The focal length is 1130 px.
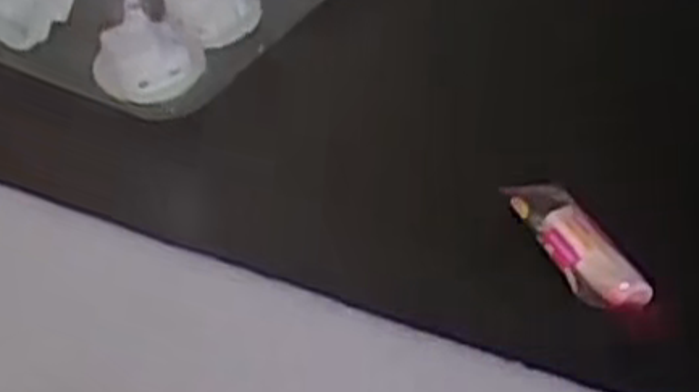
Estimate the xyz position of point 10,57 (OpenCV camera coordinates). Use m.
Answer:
(-0.114, -0.047, 0.382)

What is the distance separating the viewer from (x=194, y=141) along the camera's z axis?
395 mm

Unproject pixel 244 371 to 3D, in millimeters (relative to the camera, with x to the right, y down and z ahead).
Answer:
(-26, 43, 279)

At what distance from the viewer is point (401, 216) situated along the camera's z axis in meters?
0.400

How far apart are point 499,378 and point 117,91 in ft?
0.553

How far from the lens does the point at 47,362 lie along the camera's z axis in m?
0.279

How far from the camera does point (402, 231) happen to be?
0.404 m

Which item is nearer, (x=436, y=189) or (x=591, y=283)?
(x=591, y=283)

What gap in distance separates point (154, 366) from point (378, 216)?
13.7 centimetres

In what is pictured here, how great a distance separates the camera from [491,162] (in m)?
0.370

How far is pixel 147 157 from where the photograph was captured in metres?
0.405

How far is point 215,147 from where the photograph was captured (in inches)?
15.50

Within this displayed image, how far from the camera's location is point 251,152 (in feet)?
1.284

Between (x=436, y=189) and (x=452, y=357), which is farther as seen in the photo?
(x=436, y=189)

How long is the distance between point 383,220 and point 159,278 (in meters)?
0.117

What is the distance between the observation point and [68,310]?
293 millimetres

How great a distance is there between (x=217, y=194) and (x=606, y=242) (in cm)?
15.9

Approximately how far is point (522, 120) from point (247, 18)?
0.102 metres

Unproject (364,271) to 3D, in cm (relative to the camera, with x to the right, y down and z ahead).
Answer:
(0.5, 2.8, 41.6)

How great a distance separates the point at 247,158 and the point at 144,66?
0.169 ft
